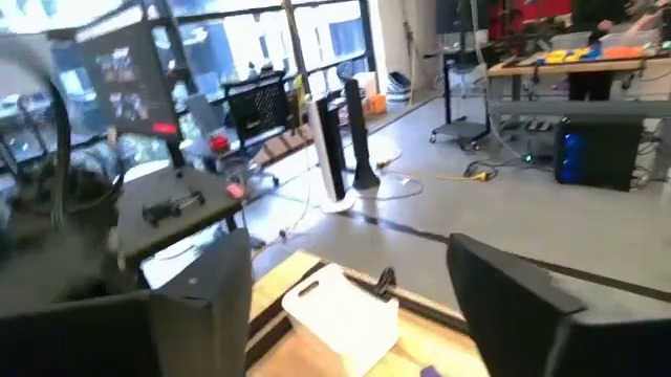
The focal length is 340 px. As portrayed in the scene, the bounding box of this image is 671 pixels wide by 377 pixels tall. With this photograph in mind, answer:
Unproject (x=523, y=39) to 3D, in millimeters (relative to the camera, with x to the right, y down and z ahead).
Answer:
(1652, -1366, 3068)

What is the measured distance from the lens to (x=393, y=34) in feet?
16.05

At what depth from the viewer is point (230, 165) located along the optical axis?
342.6 centimetres

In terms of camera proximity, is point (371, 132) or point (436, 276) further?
point (371, 132)

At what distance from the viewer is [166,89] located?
80.7 centimetres

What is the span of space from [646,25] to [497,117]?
50.40 inches

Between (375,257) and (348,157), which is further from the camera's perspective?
(348,157)

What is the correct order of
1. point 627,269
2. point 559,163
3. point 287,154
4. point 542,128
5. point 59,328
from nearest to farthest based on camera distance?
point 59,328, point 627,269, point 559,163, point 542,128, point 287,154

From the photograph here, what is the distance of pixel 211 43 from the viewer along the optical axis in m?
3.59

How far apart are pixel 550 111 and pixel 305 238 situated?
2.27 meters

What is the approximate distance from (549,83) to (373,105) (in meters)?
2.20

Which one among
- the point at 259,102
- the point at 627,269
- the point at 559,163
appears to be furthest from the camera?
the point at 559,163

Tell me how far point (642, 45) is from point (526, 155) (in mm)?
1119

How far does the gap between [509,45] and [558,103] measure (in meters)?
0.79

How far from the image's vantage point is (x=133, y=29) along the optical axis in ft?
2.62

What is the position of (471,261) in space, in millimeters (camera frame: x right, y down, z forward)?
(35, 19, 91)

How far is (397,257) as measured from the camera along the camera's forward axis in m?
2.20

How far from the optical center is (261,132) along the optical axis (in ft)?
7.78

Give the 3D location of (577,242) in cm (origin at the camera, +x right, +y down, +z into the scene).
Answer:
(141.3, 32.0, 202.7)

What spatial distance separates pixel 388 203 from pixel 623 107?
5.949 ft

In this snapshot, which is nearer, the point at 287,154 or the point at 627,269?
the point at 627,269

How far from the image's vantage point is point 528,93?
3.40 metres

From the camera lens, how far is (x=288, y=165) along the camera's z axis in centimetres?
405.6
